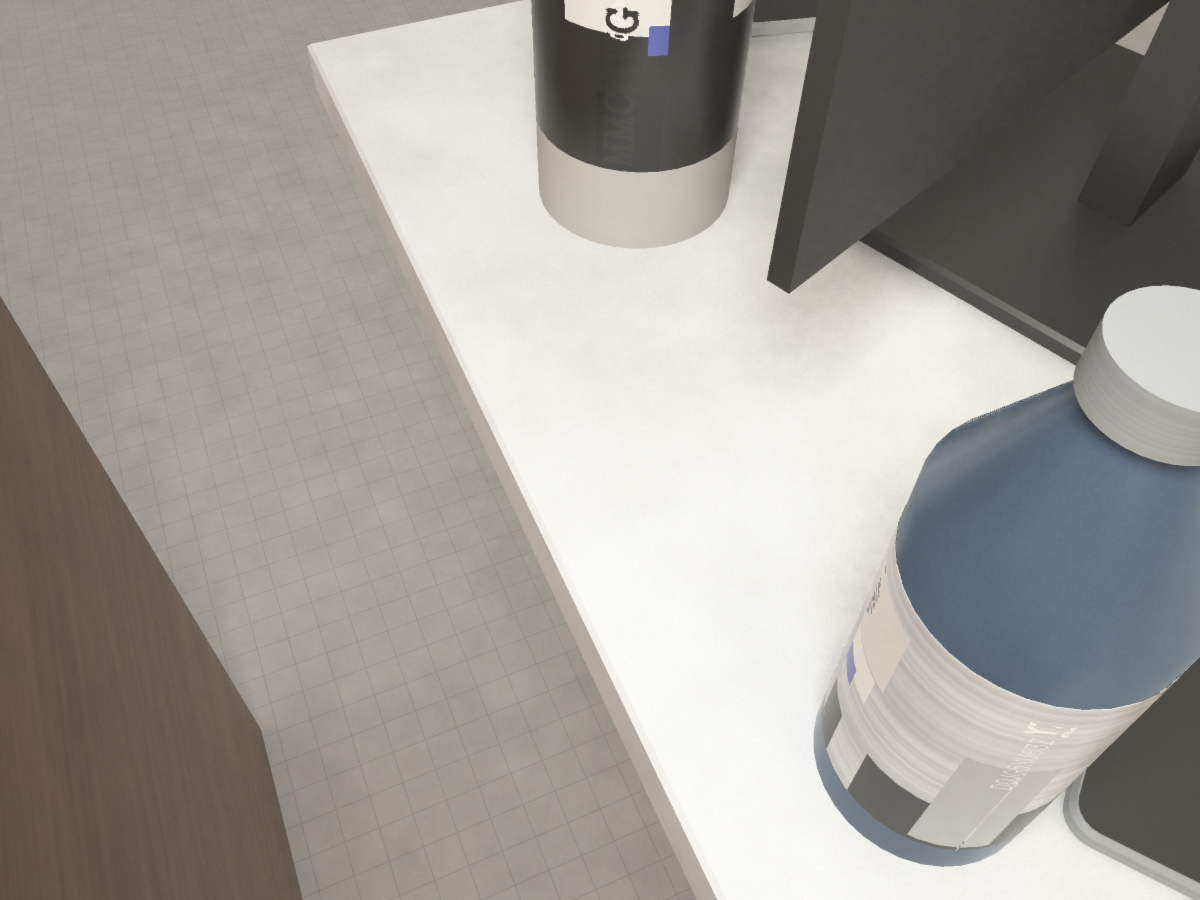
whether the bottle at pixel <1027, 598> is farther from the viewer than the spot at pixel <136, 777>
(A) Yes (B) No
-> B
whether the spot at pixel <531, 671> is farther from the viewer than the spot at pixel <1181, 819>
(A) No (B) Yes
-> B
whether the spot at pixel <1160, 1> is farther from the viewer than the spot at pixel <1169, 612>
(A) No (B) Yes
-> B
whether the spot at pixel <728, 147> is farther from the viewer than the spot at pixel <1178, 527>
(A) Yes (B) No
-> A
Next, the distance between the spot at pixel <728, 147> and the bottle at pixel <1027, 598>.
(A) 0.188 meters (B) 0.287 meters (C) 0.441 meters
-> B
